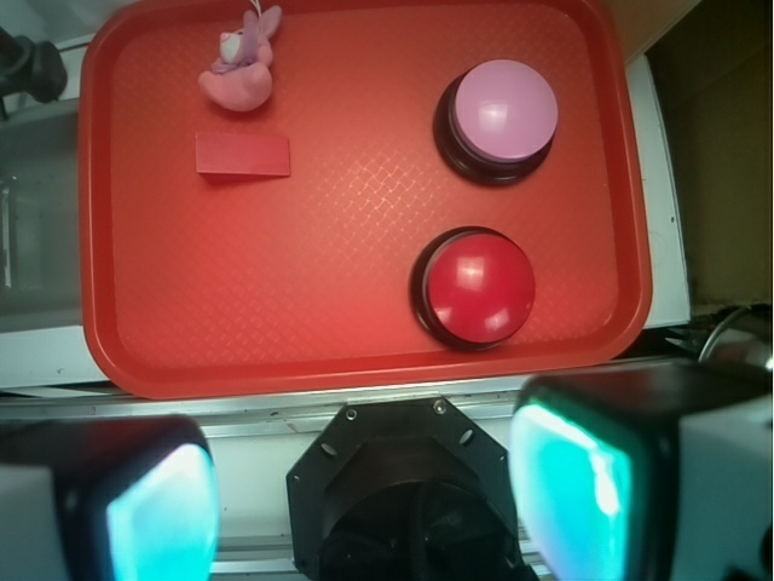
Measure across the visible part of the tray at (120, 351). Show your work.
True size: about 42.3 cm
Opposite edges: (80, 201), (640, 185)
Size in pixels = sqrt((640 - 80)^2 + (201 - 185)^2) = 560 px
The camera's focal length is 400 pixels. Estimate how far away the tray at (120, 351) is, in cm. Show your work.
Distance from the camera = focal length * true size / size in pixels = 400 * 42.3 / 560 = 30.2 cm
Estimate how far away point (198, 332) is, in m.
0.297
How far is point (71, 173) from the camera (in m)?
0.306
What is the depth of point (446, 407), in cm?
27.3
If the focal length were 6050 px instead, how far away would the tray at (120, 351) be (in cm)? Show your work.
Distance from the camera = focal length * true size / size in pixels = 6050 * 42.3 / 560 = 457.0 cm
